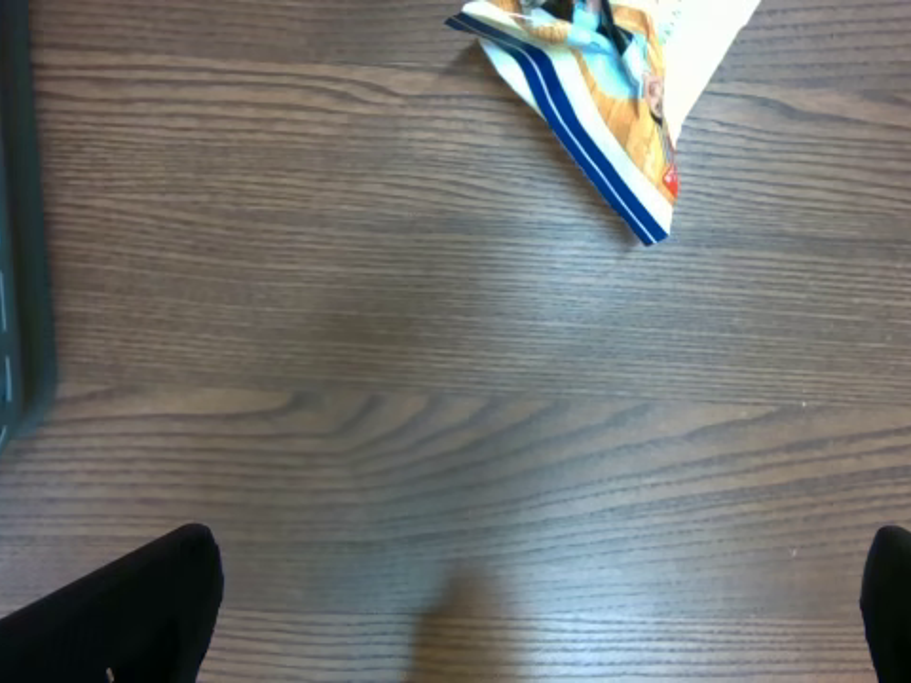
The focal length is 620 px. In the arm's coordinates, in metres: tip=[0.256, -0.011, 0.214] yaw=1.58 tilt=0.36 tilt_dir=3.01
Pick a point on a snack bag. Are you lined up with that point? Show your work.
Snack bag: pixel (581, 54)
Where the gripper would land: (506, 365)
Error right in the picture ~ 0.027 m
Error up in the picture ~ 0.134 m
Picture right, in the arm's axes = (cos(yaw), sin(yaw)) = (cos(1.58), sin(1.58)) = (-0.009, 1.000)
Picture up, in the arm's axes = (-sin(yaw), cos(yaw)) = (-1.000, -0.009)
Move = error right * picture right + error up * picture up = 0.027 * (-0.009, 1.000) + 0.134 * (-1.000, -0.009) = (-0.134, 0.026) m
New position = tip + move = (0.256, -0.011) + (-0.134, 0.026) = (0.122, 0.015) m
Length of the move = sqrt((-0.134)**2 + 0.026**2) = 0.136 m
Lined up (within 0.02 m)? 0.136 >= 0.02, so no
